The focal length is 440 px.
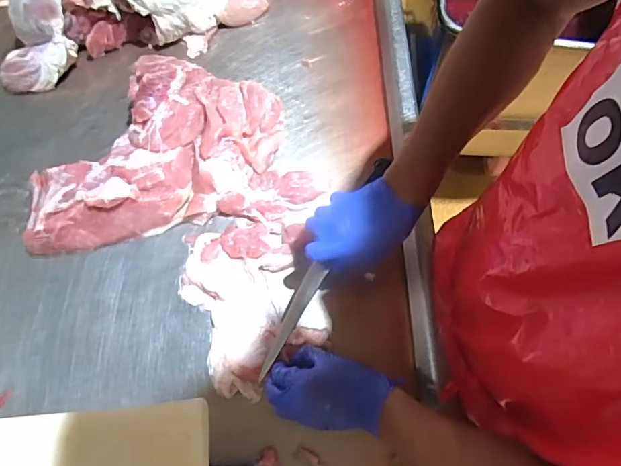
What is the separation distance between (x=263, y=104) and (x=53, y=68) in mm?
352

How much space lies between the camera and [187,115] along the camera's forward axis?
62.6cm

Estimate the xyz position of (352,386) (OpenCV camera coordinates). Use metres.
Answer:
(0.045, 0.163, 0.464)

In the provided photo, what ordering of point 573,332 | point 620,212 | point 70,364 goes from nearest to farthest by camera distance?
point 620,212 < point 573,332 < point 70,364

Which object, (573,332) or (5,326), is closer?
(573,332)

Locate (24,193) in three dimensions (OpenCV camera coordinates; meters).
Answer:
(-0.436, -0.060, 0.665)

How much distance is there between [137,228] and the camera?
607 mm

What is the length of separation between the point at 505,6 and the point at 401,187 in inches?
7.43

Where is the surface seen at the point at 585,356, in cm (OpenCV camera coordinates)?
(16.3, 7.3, 25.9)

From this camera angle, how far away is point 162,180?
1.932ft

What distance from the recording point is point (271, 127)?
64.8cm

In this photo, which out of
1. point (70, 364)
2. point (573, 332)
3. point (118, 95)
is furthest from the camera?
point (118, 95)

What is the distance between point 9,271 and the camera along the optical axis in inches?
24.00

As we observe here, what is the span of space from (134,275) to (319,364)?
29.2 centimetres

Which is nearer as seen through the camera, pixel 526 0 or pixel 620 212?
pixel 620 212

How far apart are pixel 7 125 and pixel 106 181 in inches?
10.47

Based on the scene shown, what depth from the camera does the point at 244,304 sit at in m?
0.573

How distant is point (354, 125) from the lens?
676 mm

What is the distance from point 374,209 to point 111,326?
0.377 metres

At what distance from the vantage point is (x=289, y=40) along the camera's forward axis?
0.746 meters

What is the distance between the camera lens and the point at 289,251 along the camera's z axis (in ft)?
1.922

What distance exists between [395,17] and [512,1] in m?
0.383

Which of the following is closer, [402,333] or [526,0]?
[526,0]
